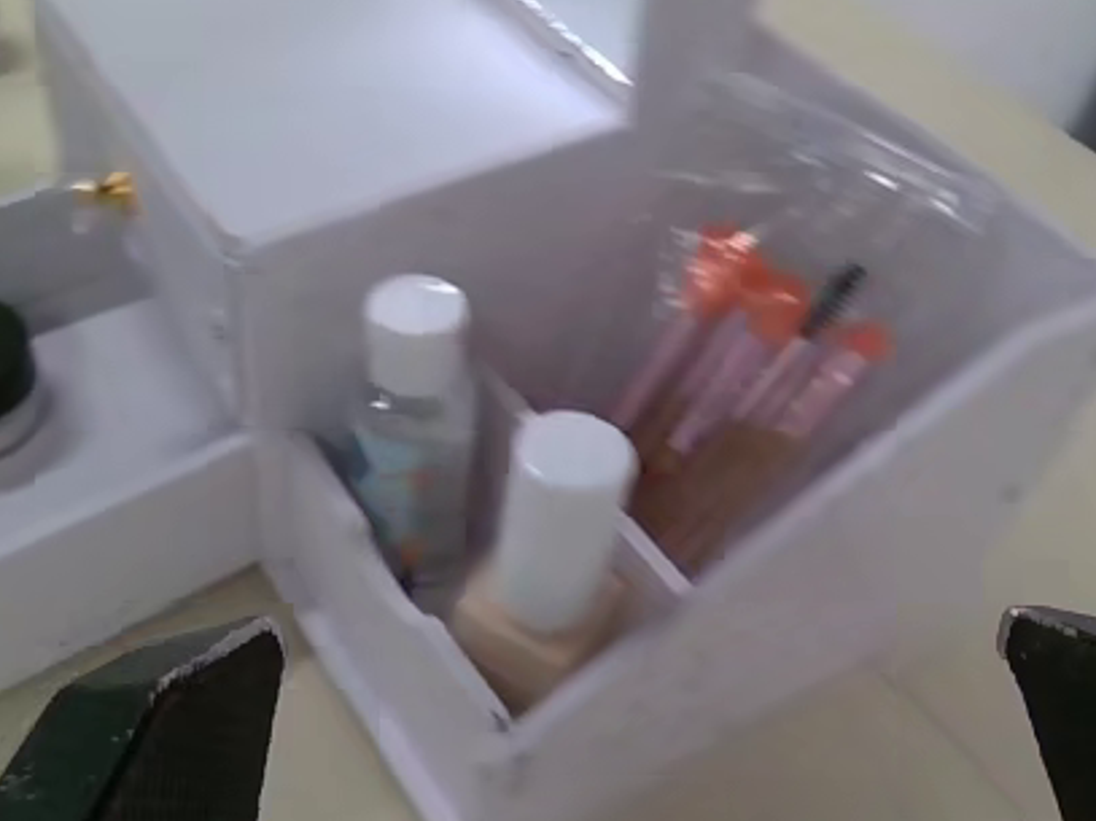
Which would be the incorrect pick if the instruction was 'take the one on the left in this view', the gold knob or the beige bottle at x=537, y=612?
the beige bottle

If someone behind the camera can't find the gold knob, should I say check to the left or right of the beige bottle at x=537, y=612?
left

Zoomed in at the top of this image and scrolling down, which of the beige bottle at x=537, y=612 or the gold knob comes into view first?
the gold knob

